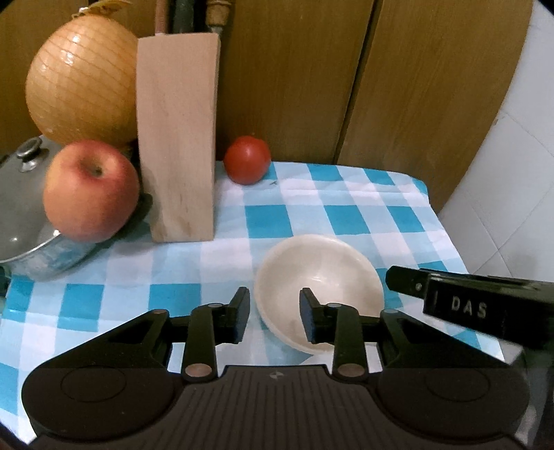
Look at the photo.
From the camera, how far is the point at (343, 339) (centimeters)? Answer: approx. 7.7 cm
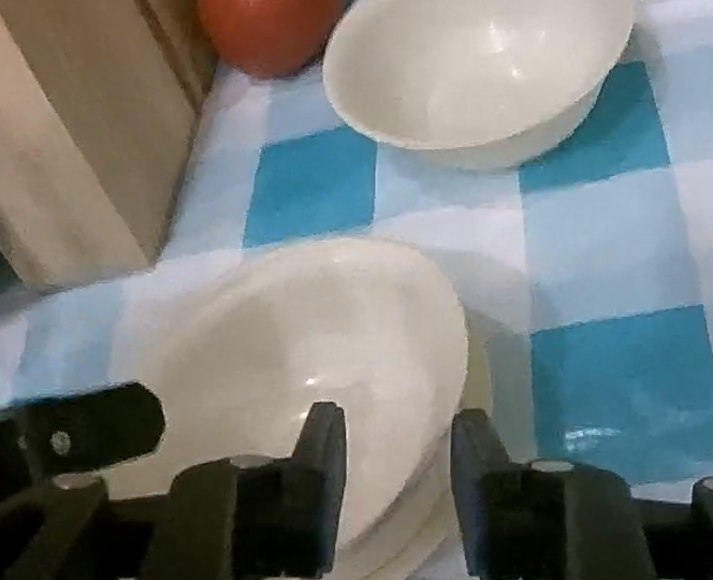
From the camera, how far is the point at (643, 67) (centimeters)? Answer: approx. 28.9 cm
